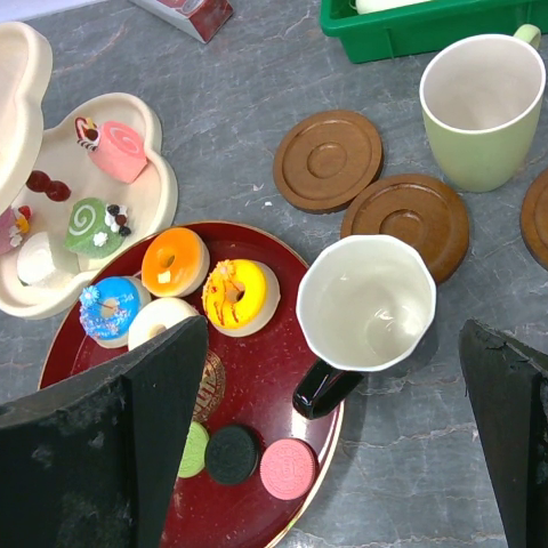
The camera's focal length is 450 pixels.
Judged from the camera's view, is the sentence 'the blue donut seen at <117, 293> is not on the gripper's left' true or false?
False.
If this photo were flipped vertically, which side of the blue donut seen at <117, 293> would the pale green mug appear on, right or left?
Right.
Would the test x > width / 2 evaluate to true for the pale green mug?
Yes.
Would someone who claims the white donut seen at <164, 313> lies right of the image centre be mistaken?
Yes.
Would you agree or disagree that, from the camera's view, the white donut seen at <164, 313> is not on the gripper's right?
Agree.
